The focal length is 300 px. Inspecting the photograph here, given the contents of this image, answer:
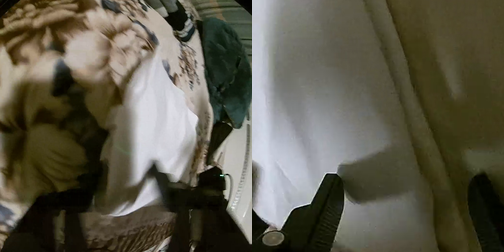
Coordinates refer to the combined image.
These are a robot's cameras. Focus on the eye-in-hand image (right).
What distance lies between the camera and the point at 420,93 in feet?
0.37

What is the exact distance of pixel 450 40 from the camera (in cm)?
9.2

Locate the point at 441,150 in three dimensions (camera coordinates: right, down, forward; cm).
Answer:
(2.6, 1.0, 12.0)

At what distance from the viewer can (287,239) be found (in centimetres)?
8.1

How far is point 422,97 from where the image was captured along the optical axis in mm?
115

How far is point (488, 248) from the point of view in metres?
0.09

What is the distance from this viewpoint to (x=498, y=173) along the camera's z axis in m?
0.10

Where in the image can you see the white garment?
(301, 47)

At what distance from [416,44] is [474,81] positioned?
2.6 centimetres

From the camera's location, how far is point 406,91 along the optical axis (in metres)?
0.12

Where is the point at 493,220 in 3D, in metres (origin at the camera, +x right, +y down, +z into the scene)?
(0.036, 0.031, 0.086)

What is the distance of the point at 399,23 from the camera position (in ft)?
0.35

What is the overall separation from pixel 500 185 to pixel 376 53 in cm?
6.9
